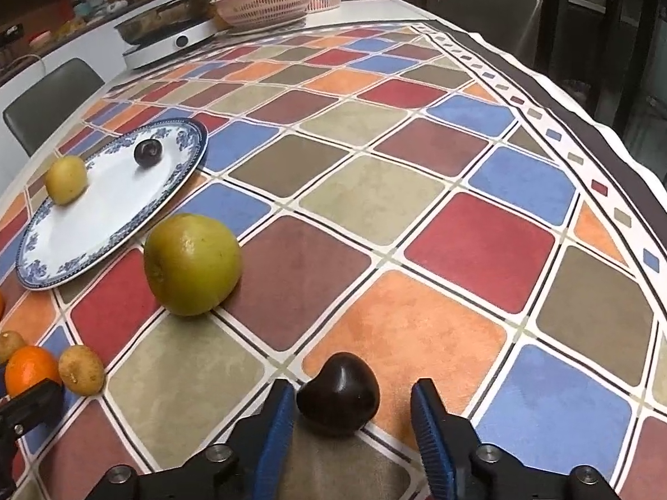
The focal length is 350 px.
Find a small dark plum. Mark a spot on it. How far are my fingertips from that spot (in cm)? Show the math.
Where the fingertips would meet: at (355, 390), depth ≈ 12.9 cm
Small dark plum: at (339, 400), depth ≈ 11.5 cm
Ahead = object depth - fingertip depth = 11.5 - 12.9 = -1.4 cm
Right of the fingertips ≈ -0.5 cm
Down from the fingertips ≈ 0.0 cm
Straight-line distance = √(ahead² + right² + down²) = √((-1.4)² + (-0.5)² + 0.0²) = 1.5 cm
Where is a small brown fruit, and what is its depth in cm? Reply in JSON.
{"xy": [81, 368], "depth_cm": 12.8}
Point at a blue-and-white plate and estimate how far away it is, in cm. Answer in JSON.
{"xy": [71, 239], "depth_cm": 21.6}
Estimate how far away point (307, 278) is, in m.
0.172
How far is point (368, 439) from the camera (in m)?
0.125
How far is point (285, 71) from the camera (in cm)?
36.6
